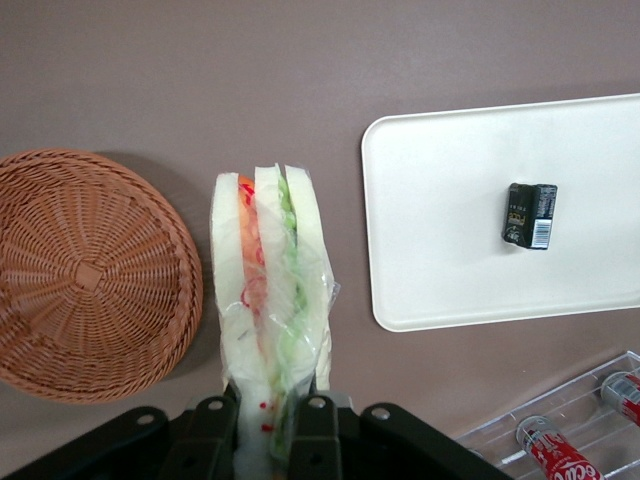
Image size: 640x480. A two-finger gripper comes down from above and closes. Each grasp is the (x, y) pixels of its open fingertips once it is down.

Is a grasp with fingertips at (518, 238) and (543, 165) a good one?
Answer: No

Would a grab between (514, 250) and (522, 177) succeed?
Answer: Yes

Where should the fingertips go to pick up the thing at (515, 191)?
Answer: [[513, 249], [538, 177]]

